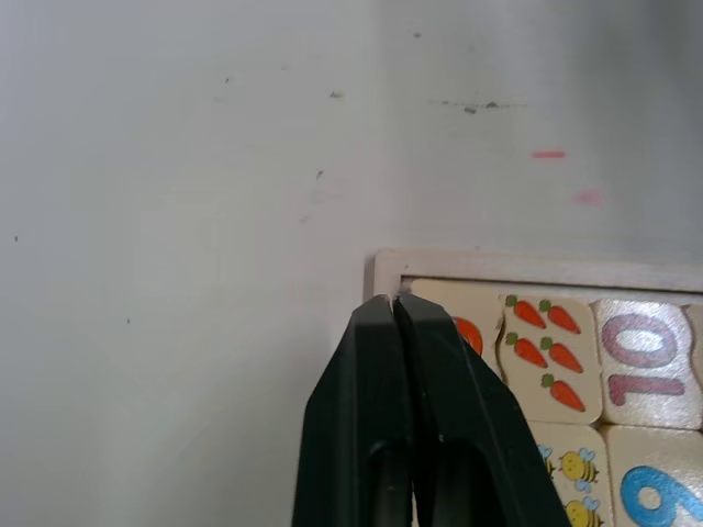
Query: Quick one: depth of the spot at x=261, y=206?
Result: 14.4 centimeters
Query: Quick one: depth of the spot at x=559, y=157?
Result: 14.8 centimeters
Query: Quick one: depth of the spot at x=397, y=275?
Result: 13.4 centimeters
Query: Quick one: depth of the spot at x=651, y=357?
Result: 12.1 centimeters
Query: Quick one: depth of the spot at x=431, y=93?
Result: 15.8 centimeters
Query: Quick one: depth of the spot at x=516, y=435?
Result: 6.1 centimeters
